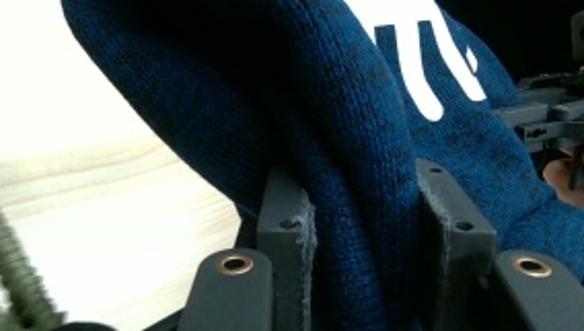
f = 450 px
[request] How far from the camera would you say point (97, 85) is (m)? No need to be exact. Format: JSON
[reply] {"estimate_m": 0.39}
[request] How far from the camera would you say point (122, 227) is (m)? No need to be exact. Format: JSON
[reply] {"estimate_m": 0.31}
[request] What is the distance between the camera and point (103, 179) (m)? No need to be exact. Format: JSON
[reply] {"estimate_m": 0.33}
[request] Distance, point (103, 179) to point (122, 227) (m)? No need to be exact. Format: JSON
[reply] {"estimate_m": 0.04}
